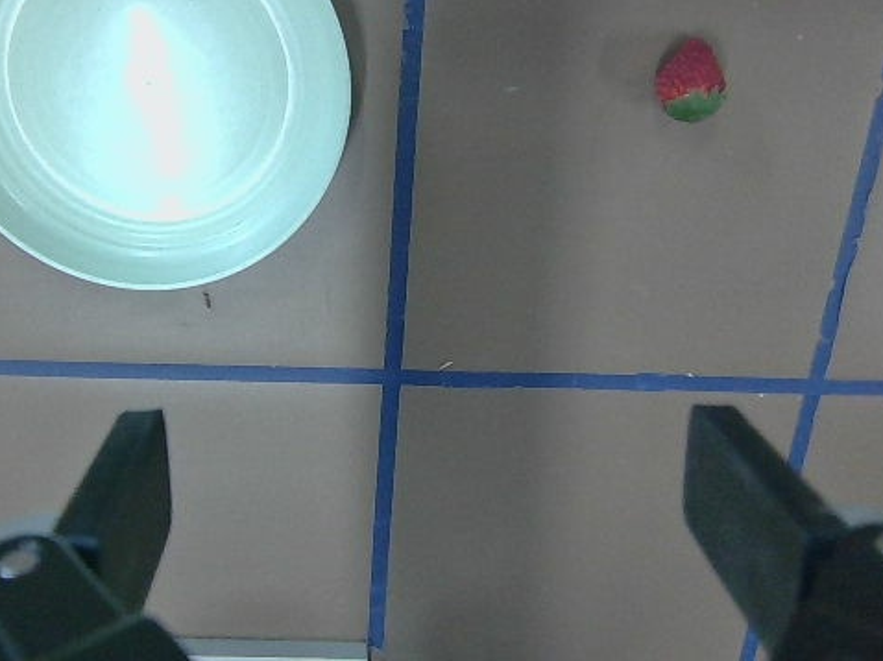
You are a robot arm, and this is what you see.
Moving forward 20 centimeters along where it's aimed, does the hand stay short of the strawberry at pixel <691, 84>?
Yes.

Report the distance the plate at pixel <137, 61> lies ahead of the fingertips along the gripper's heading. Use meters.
0.267

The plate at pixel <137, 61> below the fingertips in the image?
No.

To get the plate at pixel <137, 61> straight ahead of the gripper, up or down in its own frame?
up

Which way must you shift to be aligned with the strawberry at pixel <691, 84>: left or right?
right

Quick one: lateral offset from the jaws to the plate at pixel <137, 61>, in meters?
left 0.125

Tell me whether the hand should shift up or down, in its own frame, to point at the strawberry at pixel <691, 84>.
up

